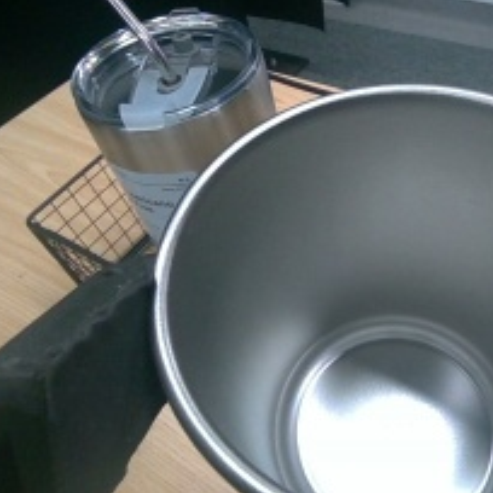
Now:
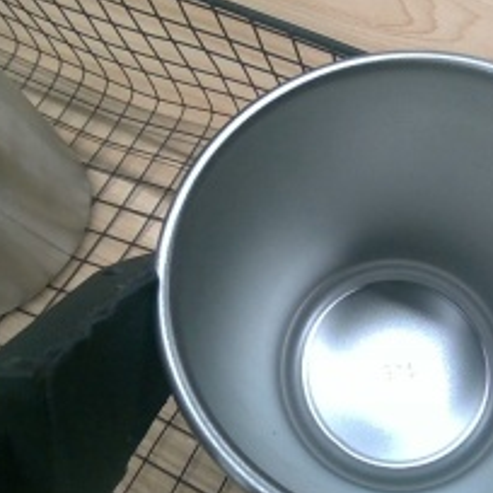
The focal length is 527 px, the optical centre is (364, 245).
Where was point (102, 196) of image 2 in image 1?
hidden
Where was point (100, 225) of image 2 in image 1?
hidden
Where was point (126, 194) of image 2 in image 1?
hidden
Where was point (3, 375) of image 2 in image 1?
on the gripper
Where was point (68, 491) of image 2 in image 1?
on the gripper
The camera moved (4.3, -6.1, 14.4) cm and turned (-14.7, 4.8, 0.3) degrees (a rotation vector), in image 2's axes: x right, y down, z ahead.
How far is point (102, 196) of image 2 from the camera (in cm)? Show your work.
In image 1: hidden, so can't triangulate
Estimated depth ≈ 21.1 cm
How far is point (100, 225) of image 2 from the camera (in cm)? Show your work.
In image 1: hidden, so can't triangulate
Estimated depth ≈ 20.5 cm
